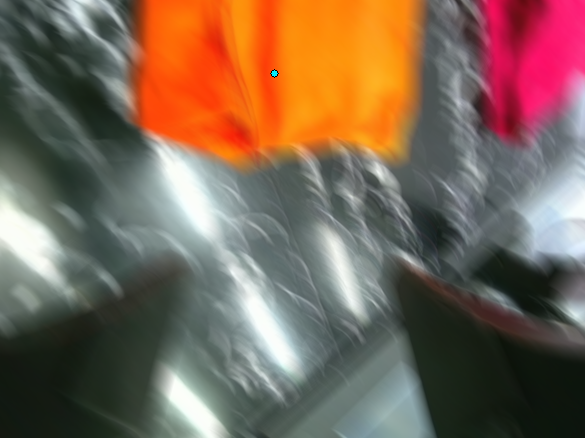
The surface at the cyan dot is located 15cm from the end effector's fingertips.
